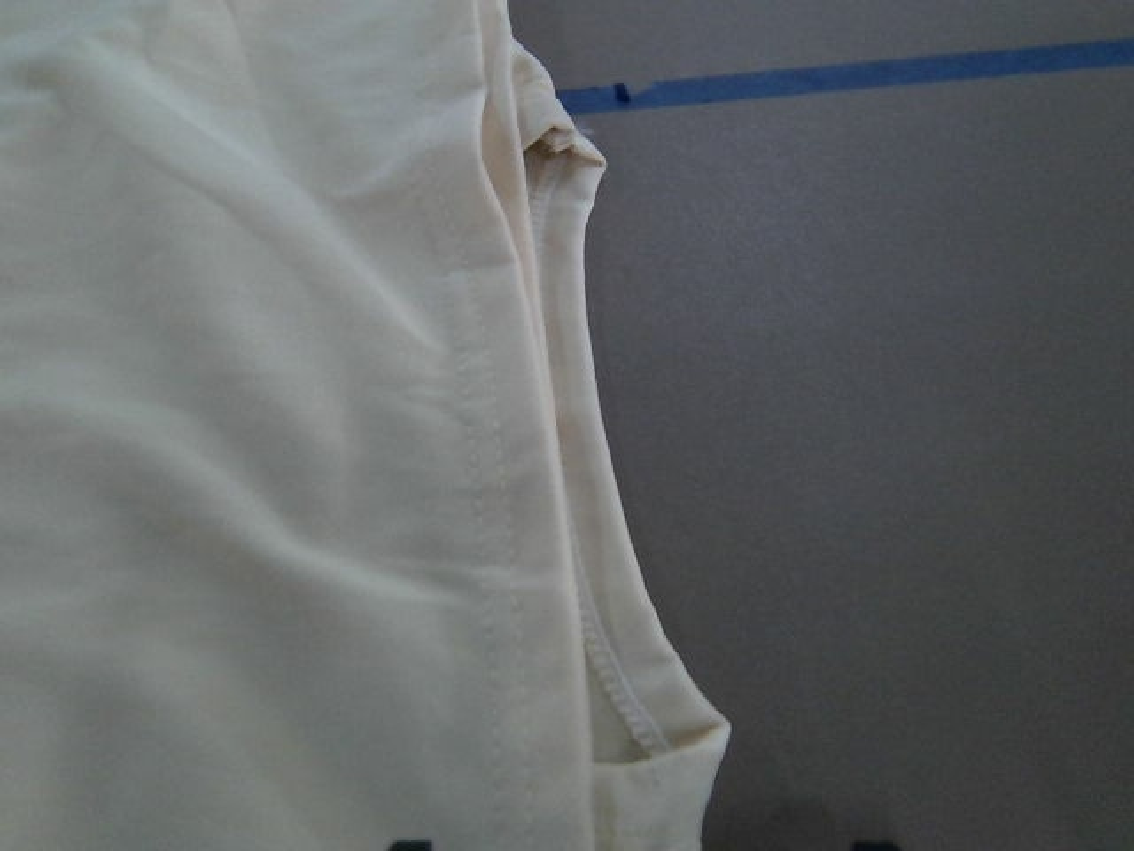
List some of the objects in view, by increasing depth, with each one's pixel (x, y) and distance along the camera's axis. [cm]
- cream cloth garment: [314, 536], 17.9 cm
- blue tape strip: [1101, 54], 24.1 cm

